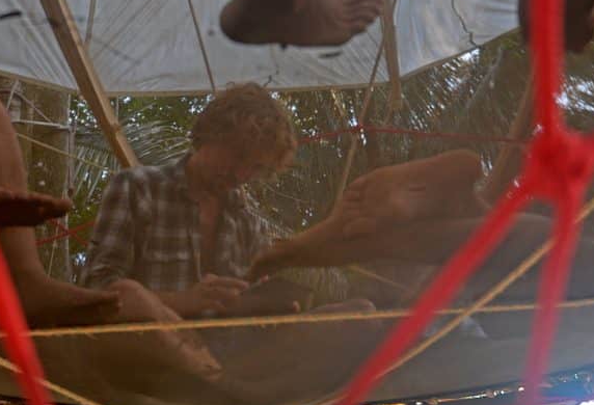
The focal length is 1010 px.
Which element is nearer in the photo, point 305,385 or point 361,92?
point 305,385

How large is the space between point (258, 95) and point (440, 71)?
2.11 feet

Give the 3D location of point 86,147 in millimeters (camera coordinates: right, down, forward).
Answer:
(-673, -175, 3215)

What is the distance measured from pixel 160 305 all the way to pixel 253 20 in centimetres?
44

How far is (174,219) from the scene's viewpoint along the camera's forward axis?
166cm

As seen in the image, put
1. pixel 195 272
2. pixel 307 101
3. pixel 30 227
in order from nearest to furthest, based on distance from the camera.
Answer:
pixel 30 227
pixel 195 272
pixel 307 101

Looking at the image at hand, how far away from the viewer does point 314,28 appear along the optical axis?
61.5 inches

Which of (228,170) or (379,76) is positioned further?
(379,76)

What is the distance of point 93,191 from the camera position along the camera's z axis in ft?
10.3

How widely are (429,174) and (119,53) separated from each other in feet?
4.32

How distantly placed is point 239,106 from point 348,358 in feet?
1.46

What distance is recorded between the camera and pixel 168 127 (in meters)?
2.59

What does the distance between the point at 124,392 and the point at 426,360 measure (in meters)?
0.51

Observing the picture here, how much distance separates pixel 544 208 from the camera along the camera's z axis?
1402 mm

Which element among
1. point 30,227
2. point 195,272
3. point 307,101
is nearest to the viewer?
point 30,227

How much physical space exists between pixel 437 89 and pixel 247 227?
64 centimetres

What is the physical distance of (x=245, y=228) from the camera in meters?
1.66

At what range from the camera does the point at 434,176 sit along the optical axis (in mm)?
1315

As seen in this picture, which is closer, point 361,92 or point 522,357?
point 522,357

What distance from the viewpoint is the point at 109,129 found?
237cm

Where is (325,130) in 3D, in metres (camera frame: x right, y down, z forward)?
(0.06, -0.15, 2.15)

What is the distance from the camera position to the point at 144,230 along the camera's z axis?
164 cm

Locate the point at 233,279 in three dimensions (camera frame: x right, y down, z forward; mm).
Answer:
(-91, 111, 1448)
